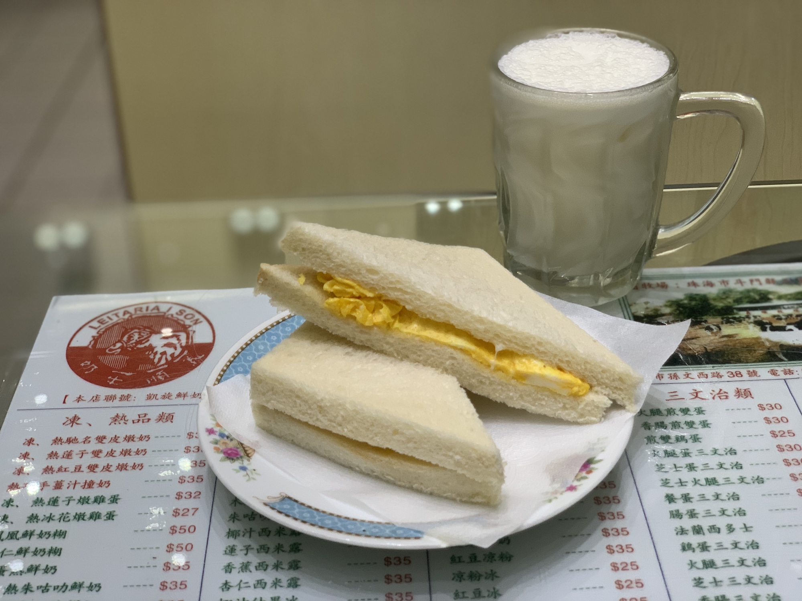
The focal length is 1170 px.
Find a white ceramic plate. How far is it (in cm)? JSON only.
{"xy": [316, 520], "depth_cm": 41.8}
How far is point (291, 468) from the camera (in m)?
0.447
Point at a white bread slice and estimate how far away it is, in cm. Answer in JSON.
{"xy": [463, 299], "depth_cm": 48.4}
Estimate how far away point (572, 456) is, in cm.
44.3
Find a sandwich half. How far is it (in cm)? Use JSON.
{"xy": [448, 319], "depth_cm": 48.2}
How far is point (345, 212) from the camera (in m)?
0.625
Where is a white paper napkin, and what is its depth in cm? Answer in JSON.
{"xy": [511, 433], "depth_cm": 46.6}
